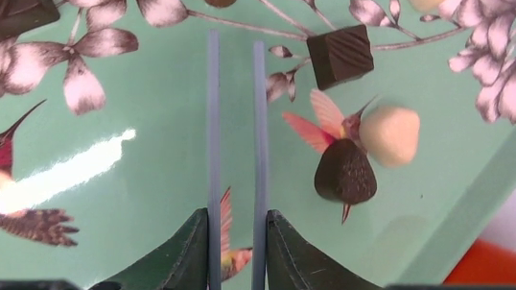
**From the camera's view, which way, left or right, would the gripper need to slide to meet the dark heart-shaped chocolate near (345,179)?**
right

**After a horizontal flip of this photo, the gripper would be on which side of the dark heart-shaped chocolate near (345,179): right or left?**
right

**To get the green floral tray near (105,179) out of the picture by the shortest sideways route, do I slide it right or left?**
left

